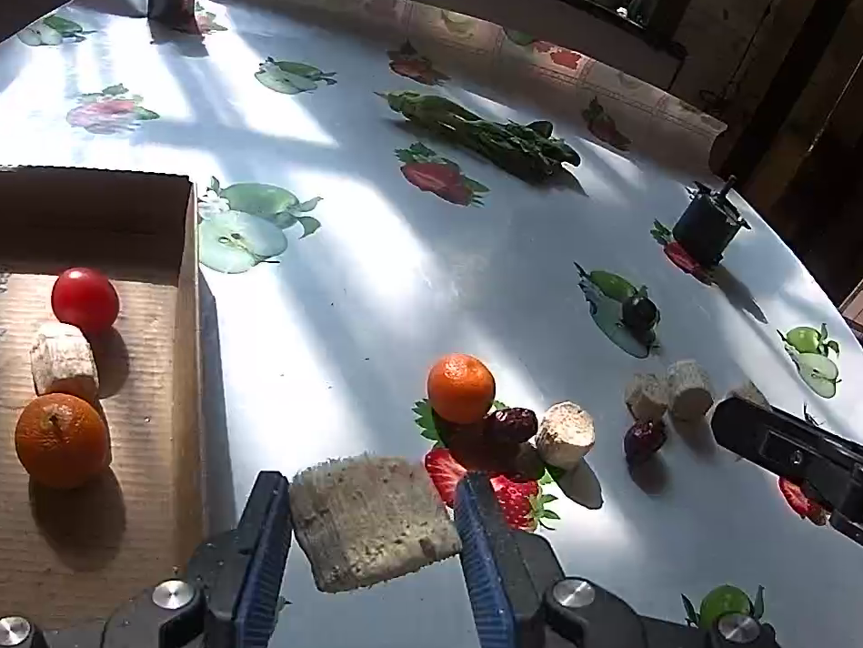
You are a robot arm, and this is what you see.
- If a tool must reach the red tomato at pixel (86, 299) from the side facing the pale cut chunk, is that left or right, from the camera's view?
- Right
- Scanning the photo bottom row first and moving up, which gets encountered later, the red tomato at pixel (86, 299) or the pale cut chunk?
- The red tomato
- If the red tomato at pixel (86, 299) and the pale cut chunk swapped places, would the red tomato at pixel (86, 299) look bigger to the camera afterward?
- Yes
- For a grab at the centre of this view, which way should the robot correct to get the red tomato at pixel (86, 299), right or left?
- Left
